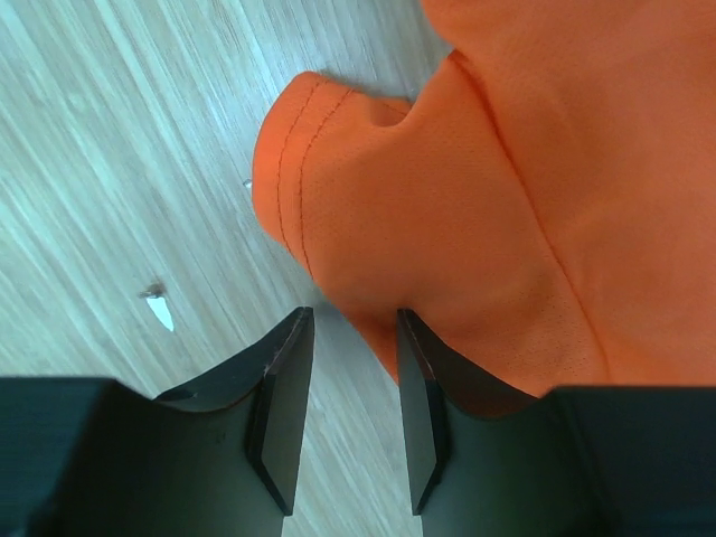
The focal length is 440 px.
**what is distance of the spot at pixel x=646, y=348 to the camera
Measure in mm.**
roughly 144 mm

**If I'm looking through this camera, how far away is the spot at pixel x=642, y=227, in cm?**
roughly 12.7 cm

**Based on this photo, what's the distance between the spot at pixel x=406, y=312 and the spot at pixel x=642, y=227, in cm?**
roughly 7.4 cm

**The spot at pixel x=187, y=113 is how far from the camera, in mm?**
roughly 130 mm

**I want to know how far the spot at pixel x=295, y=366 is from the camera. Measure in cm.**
roughly 11.4 cm

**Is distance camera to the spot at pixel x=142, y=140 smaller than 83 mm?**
no

